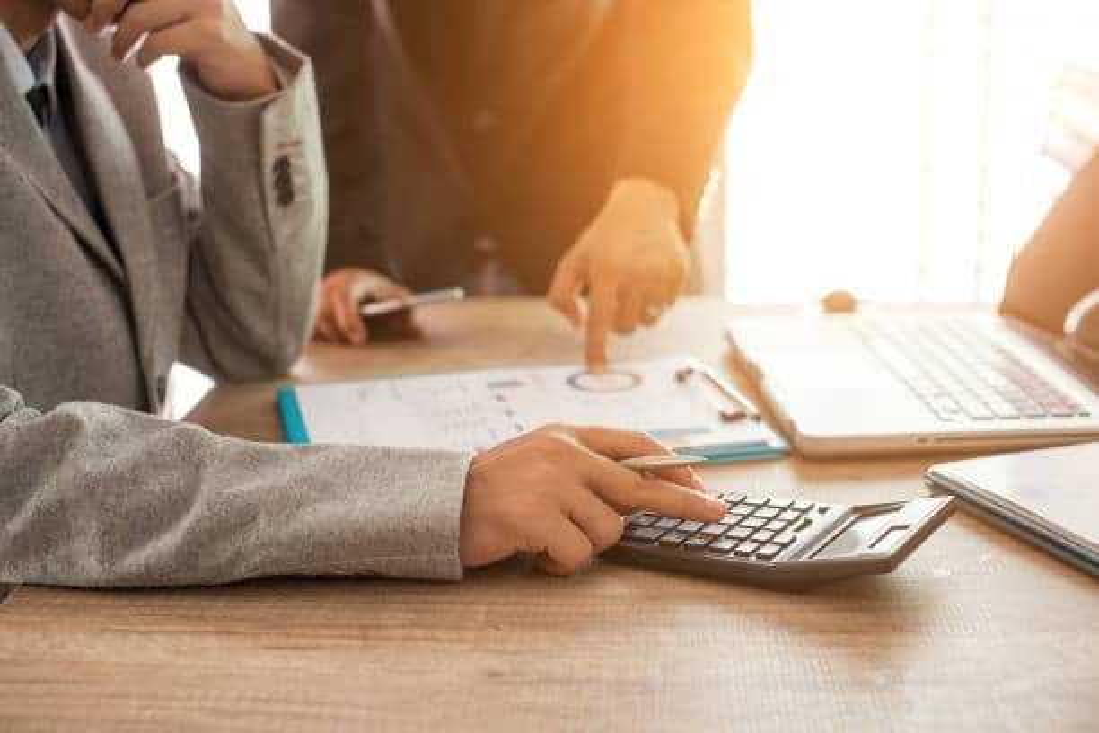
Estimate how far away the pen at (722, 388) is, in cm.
109.7
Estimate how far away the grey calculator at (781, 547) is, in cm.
74.0
